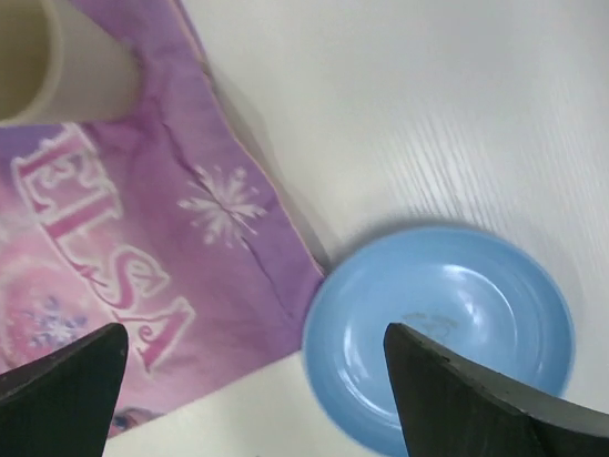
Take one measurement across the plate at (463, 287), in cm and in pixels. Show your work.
Actual size ≈ 19.5 cm
Edge pixels: (310, 384), (552, 281)
Size in the image = √((552 - 310)² + (384 - 281)²) = 263 px
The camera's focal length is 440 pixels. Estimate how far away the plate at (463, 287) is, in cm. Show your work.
Distance = focal length · actual size / size in the image = 440 · 19.5 / 263 = 32.6 cm
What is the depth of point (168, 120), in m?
0.342
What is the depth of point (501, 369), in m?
0.347
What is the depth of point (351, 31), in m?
0.312
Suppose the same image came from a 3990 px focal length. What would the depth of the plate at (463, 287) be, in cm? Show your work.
Distance = focal length · actual size / size in the image = 3990 · 19.5 / 263 = 295.8 cm
